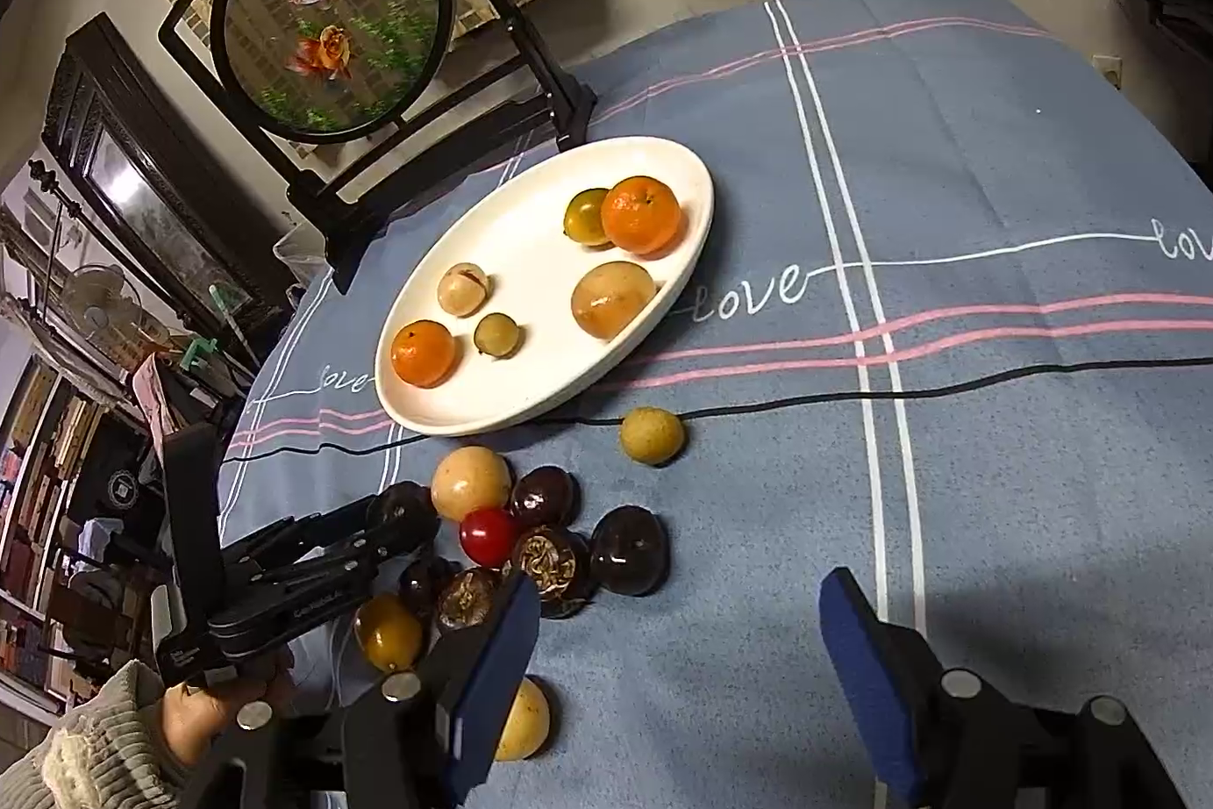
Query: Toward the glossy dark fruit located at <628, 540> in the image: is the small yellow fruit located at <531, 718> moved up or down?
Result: Up.
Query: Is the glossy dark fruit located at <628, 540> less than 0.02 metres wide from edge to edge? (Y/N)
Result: N.
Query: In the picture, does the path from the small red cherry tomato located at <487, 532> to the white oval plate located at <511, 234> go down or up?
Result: Up.
